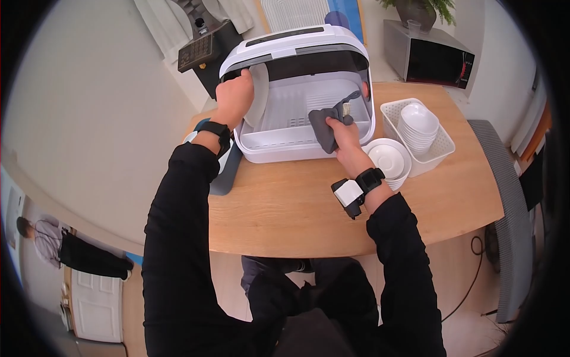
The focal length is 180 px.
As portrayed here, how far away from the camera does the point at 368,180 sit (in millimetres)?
279

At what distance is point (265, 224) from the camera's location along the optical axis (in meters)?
0.433

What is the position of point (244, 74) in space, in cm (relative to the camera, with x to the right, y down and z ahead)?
(-7.1, -20.7, 33.7)

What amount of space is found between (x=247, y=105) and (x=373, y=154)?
289 mm

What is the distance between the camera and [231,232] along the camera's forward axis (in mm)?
452

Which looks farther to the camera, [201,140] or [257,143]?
[257,143]

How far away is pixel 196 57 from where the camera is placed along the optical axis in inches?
25.37

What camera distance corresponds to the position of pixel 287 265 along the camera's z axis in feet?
2.646

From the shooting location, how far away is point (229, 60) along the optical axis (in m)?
0.364

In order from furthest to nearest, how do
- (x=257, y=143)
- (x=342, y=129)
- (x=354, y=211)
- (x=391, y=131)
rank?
(x=257, y=143) > (x=391, y=131) > (x=342, y=129) > (x=354, y=211)

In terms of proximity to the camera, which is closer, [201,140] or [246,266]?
[201,140]

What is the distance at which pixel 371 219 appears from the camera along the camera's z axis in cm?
26.7

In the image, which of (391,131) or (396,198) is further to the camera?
(391,131)

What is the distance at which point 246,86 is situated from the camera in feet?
1.079

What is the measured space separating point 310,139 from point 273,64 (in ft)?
0.885

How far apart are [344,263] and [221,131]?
0.588 meters

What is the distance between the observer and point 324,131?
0.368 meters

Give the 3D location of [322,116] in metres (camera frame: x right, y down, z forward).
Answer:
(0.098, -0.129, 0.388)

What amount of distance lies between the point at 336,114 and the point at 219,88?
0.253m

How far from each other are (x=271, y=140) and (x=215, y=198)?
242mm

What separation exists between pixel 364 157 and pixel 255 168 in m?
0.321

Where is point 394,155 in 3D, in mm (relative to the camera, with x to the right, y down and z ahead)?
(257, -40, 344)

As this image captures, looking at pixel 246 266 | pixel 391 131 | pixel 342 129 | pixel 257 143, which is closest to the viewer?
pixel 342 129
